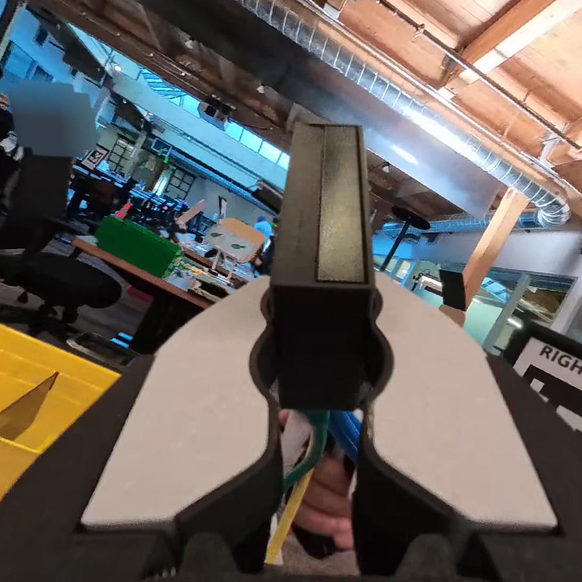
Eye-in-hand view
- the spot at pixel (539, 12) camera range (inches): 102.7
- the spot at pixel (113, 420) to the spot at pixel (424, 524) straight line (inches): 2.2
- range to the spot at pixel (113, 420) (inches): 3.1
